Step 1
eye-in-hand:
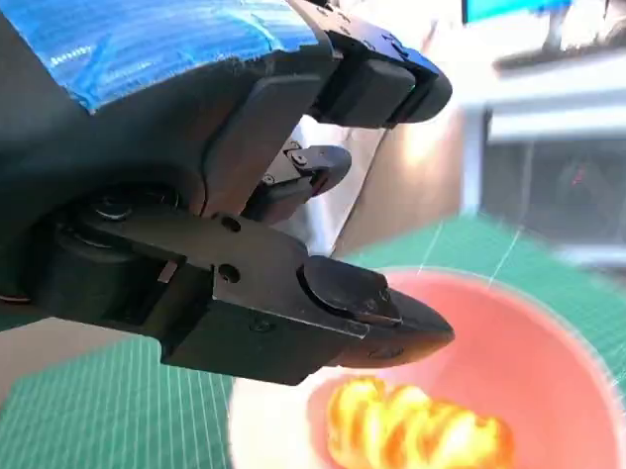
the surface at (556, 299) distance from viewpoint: 14.1 inches
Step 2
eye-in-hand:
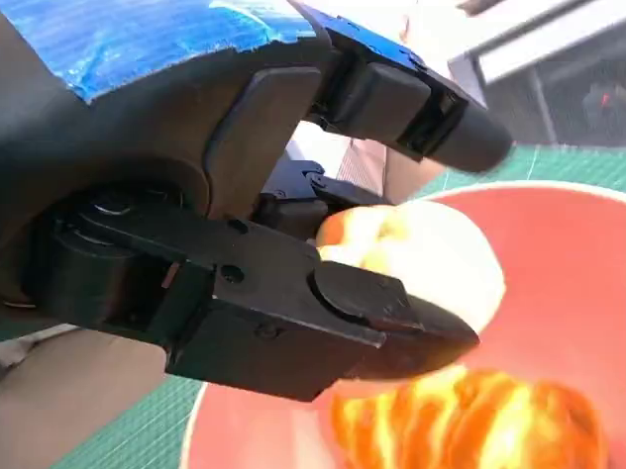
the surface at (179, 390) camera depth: 14.5 inches
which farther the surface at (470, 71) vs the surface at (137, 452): the surface at (470, 71)
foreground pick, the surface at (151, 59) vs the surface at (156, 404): the surface at (151, 59)
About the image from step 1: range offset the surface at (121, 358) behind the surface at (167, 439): 3.6 inches
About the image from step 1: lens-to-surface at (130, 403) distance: 13.9 inches
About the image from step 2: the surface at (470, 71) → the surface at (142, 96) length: 35.4 inches
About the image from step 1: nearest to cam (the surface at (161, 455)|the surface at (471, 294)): the surface at (471, 294)
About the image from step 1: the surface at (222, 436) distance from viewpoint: 12.0 inches
